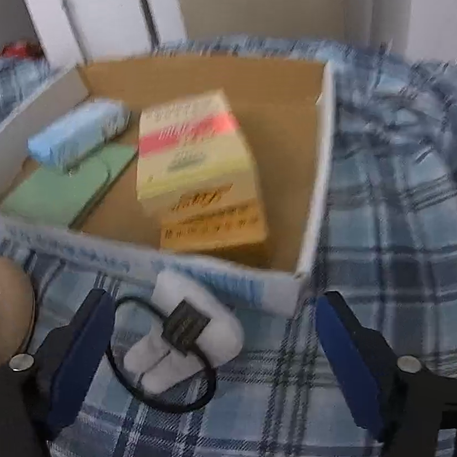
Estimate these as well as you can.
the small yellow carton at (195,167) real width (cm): 5.6
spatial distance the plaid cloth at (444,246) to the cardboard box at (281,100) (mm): 168
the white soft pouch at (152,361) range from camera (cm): 12.9
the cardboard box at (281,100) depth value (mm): 262
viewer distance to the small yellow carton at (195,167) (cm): 15.7
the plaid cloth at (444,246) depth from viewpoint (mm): 156
